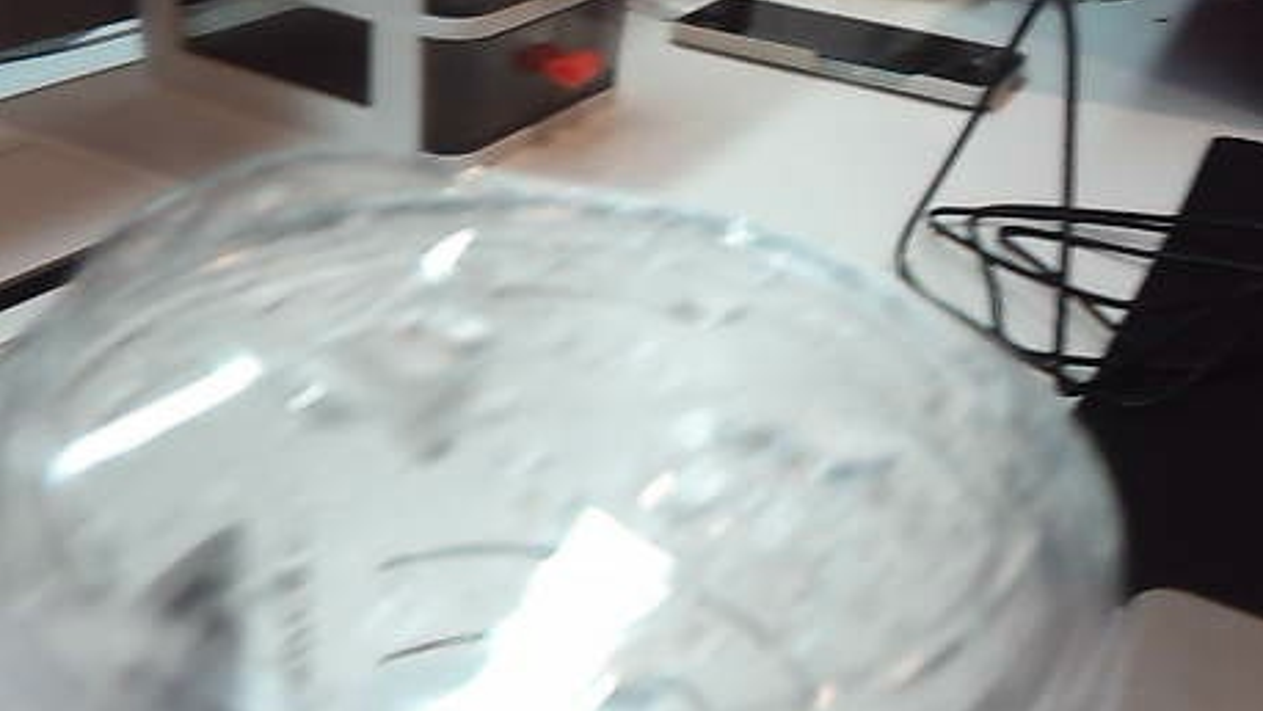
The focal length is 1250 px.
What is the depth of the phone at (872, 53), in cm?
60.5
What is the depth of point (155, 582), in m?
0.267
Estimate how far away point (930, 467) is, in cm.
32.2
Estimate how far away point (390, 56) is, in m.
0.441
